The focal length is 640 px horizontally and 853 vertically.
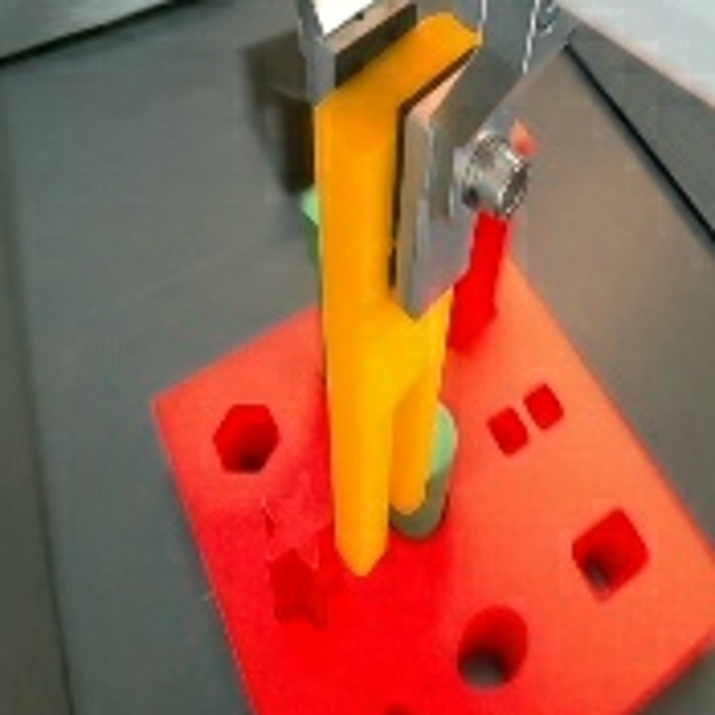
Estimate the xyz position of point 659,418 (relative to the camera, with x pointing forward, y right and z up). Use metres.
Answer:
(0.419, 0.198, -0.030)

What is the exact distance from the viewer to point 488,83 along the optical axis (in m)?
0.107

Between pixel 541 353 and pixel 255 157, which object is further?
pixel 255 157

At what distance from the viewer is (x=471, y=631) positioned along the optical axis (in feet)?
1.052

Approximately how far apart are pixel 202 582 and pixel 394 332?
254 mm

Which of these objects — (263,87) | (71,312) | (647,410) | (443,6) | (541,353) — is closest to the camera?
(541,353)

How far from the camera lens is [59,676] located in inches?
13.27

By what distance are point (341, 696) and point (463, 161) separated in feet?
0.771

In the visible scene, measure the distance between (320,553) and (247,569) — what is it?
0.198 ft

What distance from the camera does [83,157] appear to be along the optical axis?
52.9cm

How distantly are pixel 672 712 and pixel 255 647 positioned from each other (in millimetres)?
223

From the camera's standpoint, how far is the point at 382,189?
0.125 metres

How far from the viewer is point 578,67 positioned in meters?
0.582

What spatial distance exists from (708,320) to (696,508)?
0.118 meters

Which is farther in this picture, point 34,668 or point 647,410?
point 647,410

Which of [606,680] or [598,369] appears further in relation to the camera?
[598,369]

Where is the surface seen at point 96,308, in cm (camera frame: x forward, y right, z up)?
(45.7, -18.8, 2.6)

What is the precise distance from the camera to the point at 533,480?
343 millimetres

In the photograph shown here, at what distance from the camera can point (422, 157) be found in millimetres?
114

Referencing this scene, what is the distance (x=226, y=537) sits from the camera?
0.328 m

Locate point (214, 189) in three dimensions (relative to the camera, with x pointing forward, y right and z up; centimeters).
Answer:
(51.2, -11.4, 10.0)

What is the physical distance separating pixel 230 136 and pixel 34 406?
22.9 centimetres

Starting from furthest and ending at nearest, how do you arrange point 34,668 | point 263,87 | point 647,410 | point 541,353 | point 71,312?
1. point 263,87
2. point 71,312
3. point 647,410
4. point 541,353
5. point 34,668
